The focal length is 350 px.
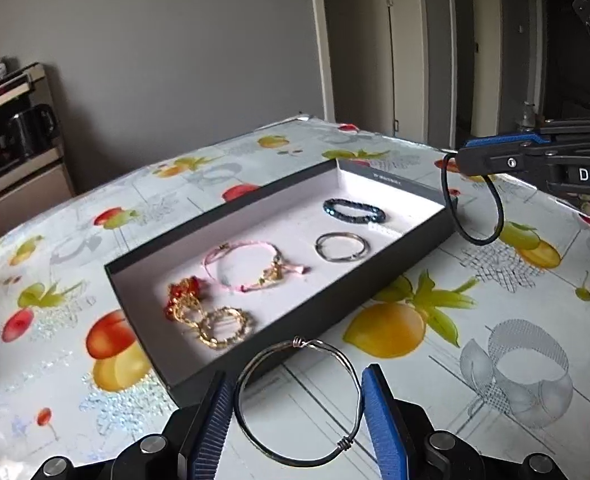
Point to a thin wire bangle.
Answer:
[299,404]

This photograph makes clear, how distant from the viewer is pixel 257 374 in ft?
0.68

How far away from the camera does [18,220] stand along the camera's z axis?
84.1 centimetres

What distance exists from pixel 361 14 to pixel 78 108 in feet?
6.15

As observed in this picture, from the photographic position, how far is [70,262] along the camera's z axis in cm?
37.8

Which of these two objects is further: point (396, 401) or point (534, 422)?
point (534, 422)

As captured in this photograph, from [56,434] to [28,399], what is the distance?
0.06 meters

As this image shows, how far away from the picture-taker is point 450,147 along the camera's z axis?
2.58m

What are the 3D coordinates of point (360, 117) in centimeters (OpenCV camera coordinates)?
(46.1, -89.7, 236.1)

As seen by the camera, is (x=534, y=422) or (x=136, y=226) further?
(x=136, y=226)

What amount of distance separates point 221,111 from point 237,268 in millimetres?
1368

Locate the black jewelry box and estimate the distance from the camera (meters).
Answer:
(439,236), 0.306 meters

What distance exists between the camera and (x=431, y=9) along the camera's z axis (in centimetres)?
185.9

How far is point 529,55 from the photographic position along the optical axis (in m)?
2.74

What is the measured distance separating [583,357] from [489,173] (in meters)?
0.16

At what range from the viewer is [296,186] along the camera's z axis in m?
0.40

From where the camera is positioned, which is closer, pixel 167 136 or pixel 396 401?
pixel 396 401

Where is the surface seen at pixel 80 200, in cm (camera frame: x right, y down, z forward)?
(-40.1, -8.8, 55.9)

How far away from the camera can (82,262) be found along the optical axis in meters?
0.37
